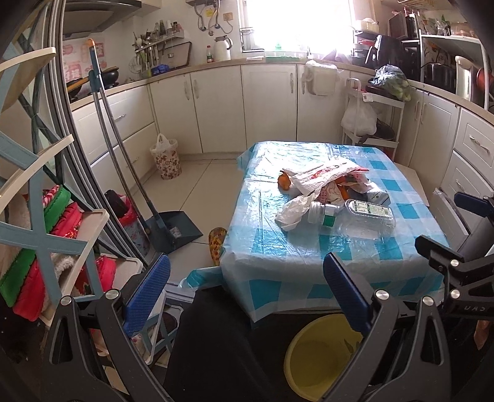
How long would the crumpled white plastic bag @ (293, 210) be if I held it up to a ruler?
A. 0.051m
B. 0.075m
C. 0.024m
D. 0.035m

B. 0.075m

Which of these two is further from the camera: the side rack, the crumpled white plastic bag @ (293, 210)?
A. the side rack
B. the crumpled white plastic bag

A. the side rack

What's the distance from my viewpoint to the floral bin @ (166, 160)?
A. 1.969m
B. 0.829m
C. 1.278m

C. 1.278m

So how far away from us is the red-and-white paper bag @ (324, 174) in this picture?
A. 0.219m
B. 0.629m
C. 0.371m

C. 0.371m

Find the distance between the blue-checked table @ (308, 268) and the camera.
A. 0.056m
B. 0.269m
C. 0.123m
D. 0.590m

B. 0.269m

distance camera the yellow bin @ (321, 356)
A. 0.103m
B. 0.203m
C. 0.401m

C. 0.401m

